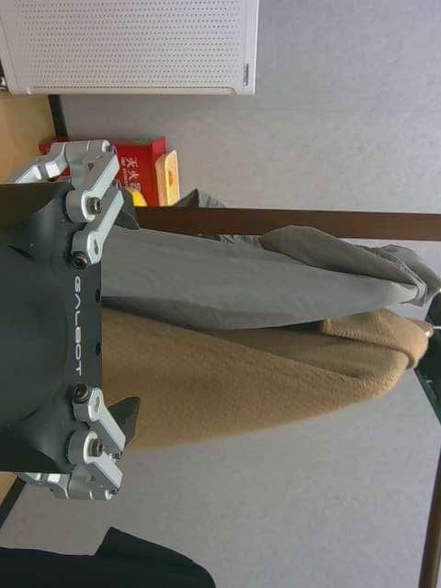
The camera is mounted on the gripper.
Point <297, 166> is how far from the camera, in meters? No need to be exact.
1.5 meters.
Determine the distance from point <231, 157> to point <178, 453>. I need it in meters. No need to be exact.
1.4 meters.
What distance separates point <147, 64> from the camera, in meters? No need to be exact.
1.1 meters.
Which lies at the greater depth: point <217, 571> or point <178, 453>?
Point <178, 453>.
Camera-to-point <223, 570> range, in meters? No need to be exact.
1.3 meters.
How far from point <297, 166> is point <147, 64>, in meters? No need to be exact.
0.8 meters.
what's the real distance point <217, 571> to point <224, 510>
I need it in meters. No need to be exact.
0.2 meters.
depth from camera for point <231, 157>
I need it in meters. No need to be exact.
1.5 meters.
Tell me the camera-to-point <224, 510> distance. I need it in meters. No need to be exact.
1.4 meters.
